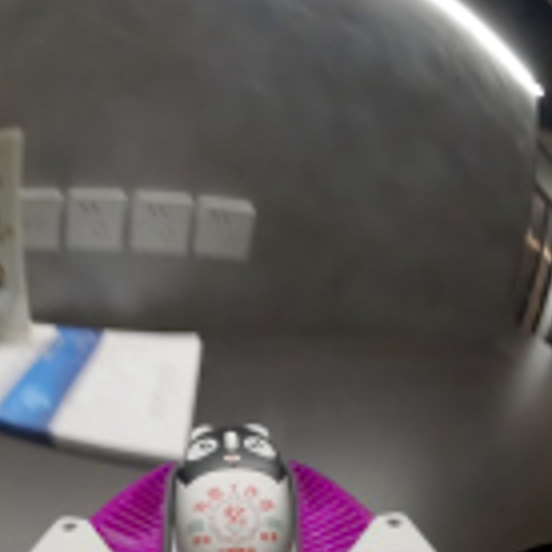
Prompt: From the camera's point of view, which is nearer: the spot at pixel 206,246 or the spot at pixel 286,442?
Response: The spot at pixel 286,442

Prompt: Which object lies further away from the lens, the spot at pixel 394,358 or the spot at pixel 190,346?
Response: The spot at pixel 394,358

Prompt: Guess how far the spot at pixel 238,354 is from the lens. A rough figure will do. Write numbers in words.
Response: Fifty-six centimetres

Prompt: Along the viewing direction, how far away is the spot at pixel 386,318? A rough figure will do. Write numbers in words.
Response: Seventy-six centimetres

